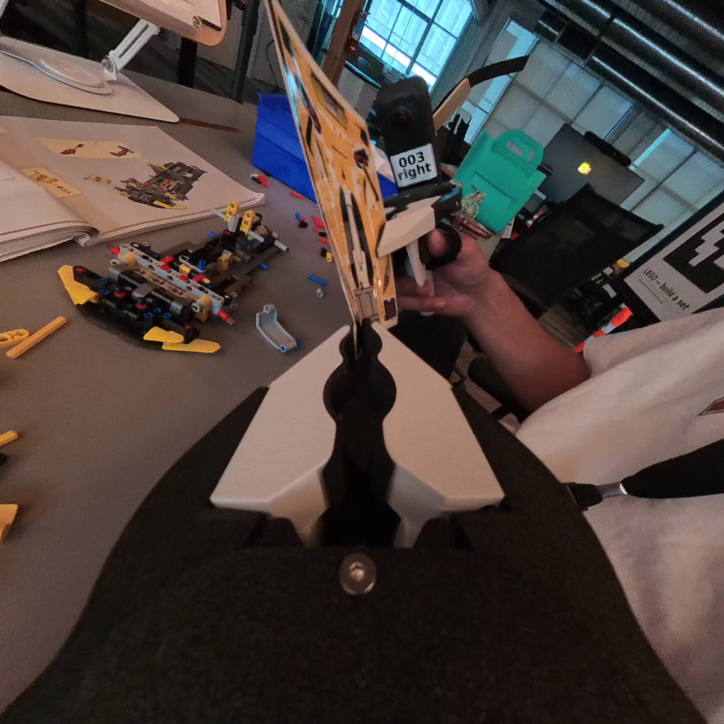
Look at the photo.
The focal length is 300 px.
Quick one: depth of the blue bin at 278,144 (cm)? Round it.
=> 51
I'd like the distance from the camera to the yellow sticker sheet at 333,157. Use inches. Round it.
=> 5
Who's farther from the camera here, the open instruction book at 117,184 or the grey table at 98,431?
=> open instruction book
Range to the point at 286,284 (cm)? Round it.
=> 36
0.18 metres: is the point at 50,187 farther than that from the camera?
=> yes
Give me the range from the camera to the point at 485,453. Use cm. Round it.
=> 8
